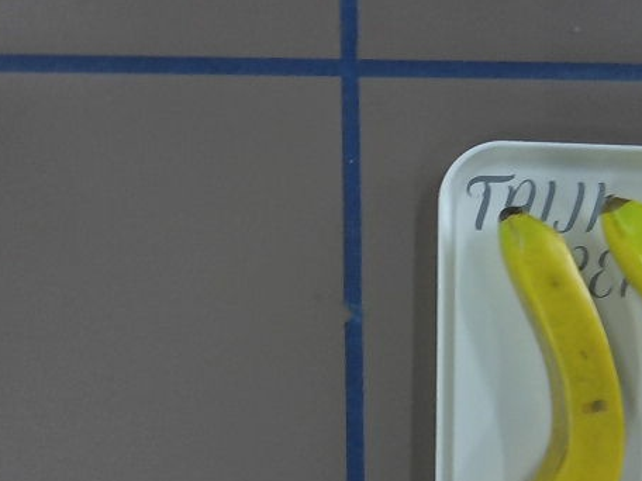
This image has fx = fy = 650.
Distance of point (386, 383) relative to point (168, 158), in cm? About 17.1cm.
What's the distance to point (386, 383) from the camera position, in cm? About 35.9cm.
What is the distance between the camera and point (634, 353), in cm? About 35.9cm.
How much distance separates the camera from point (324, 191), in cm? About 36.0cm.
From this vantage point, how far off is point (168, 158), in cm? About 36.1cm.
